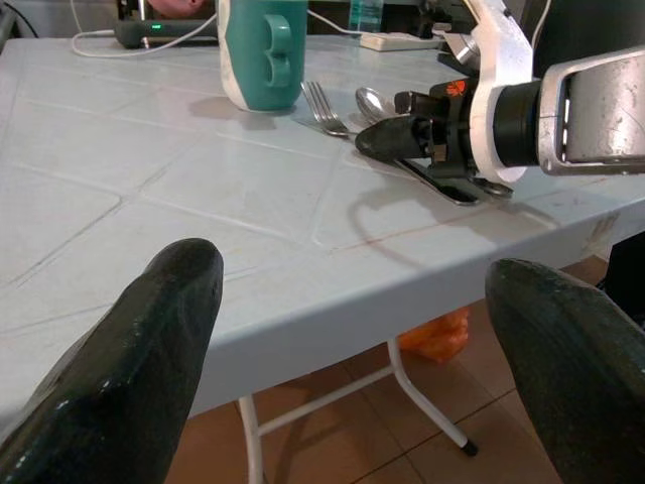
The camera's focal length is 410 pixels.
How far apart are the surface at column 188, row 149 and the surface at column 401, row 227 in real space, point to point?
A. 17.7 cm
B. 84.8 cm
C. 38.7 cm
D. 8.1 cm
A.
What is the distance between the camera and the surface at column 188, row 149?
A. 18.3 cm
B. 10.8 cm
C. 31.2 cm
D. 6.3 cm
C.
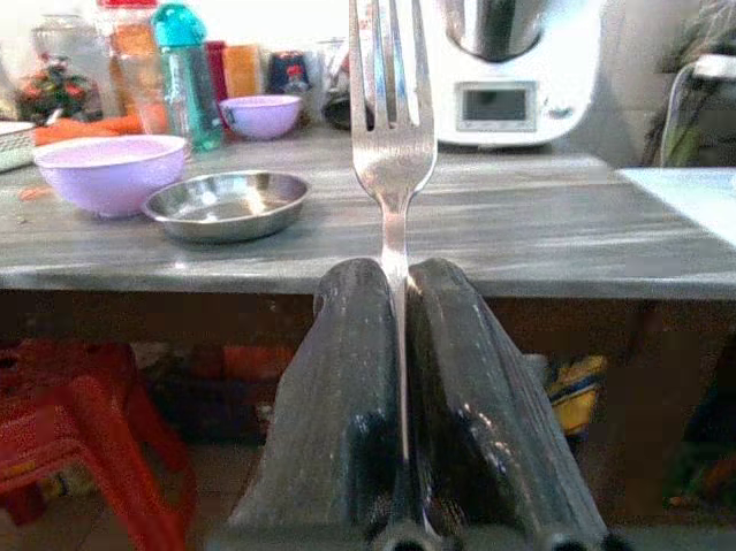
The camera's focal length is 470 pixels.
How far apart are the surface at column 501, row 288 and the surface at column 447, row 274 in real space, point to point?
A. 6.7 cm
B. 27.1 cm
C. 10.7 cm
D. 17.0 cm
B.
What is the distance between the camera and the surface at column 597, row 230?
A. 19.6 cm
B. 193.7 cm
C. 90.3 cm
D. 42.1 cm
D.
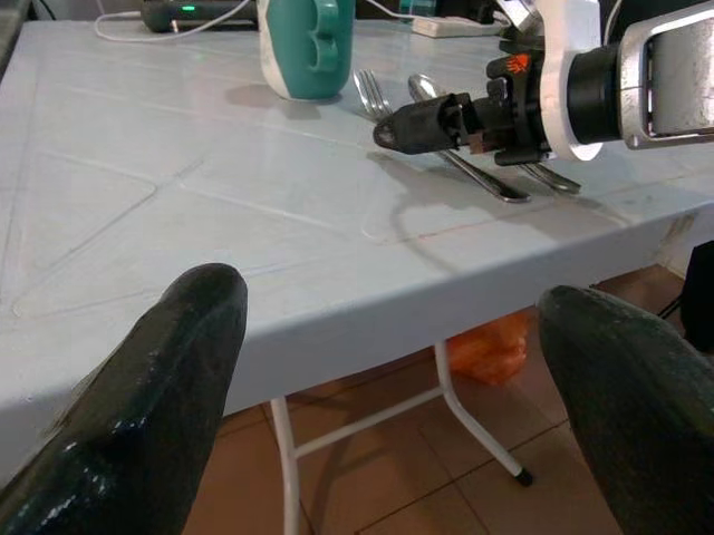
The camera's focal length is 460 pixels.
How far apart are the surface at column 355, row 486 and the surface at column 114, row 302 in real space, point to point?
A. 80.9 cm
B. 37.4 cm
A.
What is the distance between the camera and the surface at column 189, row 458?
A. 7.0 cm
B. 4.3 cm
A.
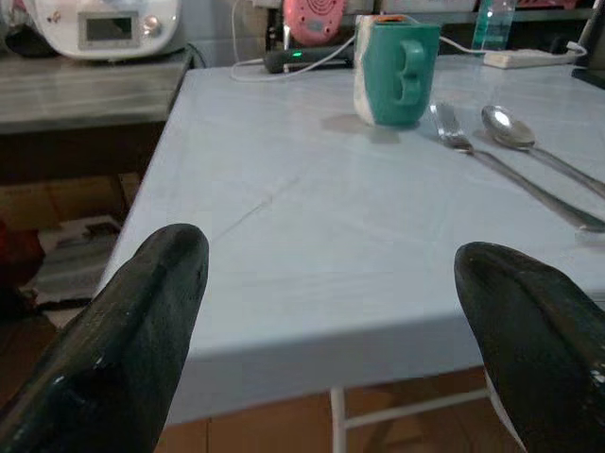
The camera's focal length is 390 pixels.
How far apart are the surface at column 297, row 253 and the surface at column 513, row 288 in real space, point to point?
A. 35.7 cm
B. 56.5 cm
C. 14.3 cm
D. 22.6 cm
C.
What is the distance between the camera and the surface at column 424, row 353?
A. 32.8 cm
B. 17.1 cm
B.
